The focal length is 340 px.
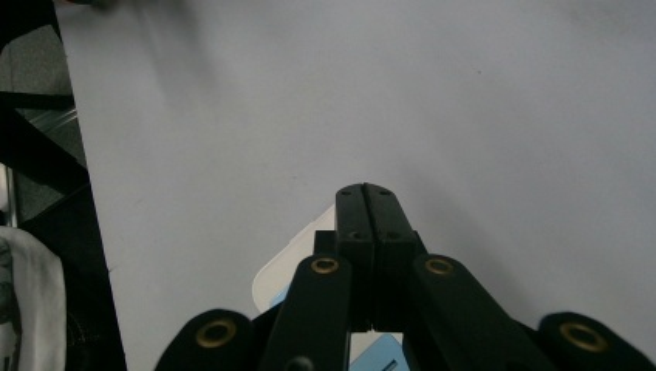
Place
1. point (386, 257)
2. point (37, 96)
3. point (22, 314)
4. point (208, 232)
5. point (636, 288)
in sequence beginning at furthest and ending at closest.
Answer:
point (37, 96), point (22, 314), point (208, 232), point (636, 288), point (386, 257)

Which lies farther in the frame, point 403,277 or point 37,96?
point 37,96

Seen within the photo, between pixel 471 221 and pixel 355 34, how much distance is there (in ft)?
0.480

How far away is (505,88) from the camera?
192 mm

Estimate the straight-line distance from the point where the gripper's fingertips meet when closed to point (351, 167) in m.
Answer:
0.087

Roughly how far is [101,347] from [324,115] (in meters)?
0.282

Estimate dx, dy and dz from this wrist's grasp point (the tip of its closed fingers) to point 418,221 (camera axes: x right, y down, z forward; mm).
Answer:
(39, 13, 65)

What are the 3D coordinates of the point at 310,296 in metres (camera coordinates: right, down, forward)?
(-0.003, 0.020, 0.059)

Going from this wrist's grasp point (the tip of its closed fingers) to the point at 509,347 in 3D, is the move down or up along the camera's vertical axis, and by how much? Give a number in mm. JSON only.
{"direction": "down", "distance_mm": 17}

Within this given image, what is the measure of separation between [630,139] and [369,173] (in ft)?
0.432

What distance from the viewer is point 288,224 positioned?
0.194 meters

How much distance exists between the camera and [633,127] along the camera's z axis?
0.169 metres

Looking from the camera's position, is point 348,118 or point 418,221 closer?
point 418,221

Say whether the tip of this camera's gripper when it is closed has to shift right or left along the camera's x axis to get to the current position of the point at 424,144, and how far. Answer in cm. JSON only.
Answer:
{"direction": "right", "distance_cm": 4.7}

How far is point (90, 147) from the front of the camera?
250 millimetres

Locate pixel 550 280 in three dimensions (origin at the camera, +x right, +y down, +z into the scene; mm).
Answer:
(103, 44, 155)

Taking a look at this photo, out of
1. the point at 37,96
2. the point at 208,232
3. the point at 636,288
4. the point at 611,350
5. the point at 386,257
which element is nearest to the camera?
the point at 611,350

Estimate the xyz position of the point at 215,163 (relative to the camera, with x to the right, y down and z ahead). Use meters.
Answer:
(-0.073, -0.015, 0.220)

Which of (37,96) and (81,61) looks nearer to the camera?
(81,61)

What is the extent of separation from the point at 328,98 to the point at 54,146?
0.476 m

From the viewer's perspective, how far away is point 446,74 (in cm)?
20.4

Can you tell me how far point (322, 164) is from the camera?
20.2 centimetres

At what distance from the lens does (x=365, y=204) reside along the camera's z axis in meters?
0.089

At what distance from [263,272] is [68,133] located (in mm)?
1363

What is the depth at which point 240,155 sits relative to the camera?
0.716ft

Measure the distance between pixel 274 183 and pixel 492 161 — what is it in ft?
0.407

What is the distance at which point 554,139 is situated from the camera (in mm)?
176
